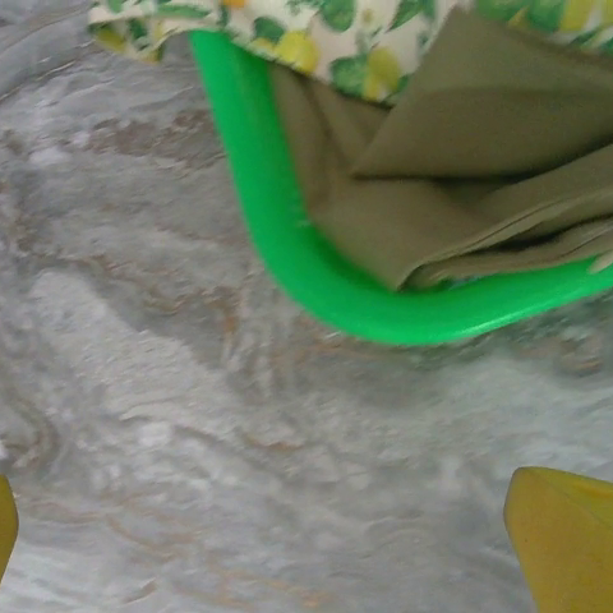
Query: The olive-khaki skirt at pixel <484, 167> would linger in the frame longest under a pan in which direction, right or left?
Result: right
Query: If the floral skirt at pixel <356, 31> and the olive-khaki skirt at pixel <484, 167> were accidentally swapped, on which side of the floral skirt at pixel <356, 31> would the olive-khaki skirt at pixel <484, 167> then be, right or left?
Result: left
